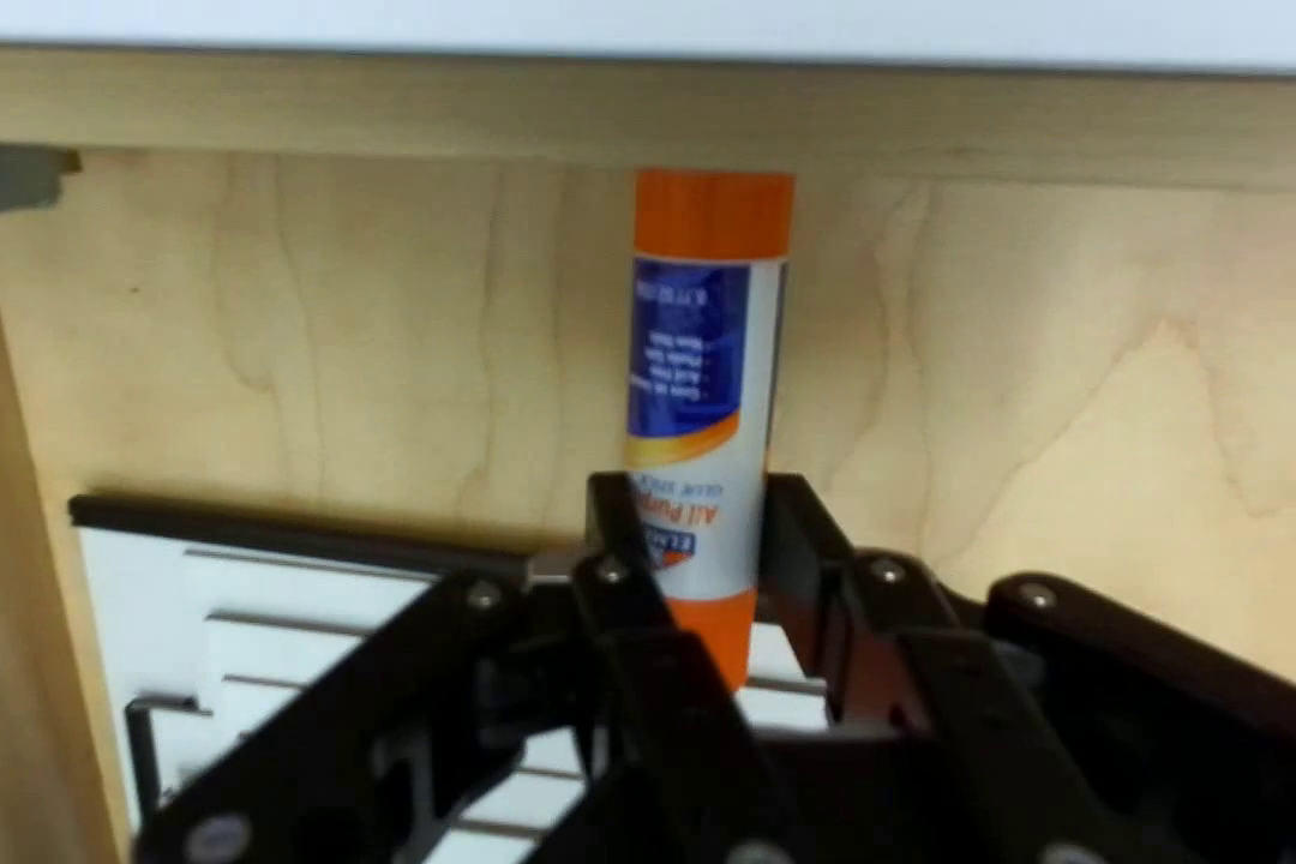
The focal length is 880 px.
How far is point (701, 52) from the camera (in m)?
0.106
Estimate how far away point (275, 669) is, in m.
0.241
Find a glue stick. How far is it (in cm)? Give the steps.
Position in the image: (696, 361)
Opposite edges: (627, 429), (768, 434)
Size in pixels = √((768 - 627)² + (434 - 429)²) = 141 px
Actual size ≈ 2.4 cm
Depth = focal length × actual size / size in pixels = 880 × 2.4 / 141 = 15.0 cm
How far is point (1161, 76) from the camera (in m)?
0.102
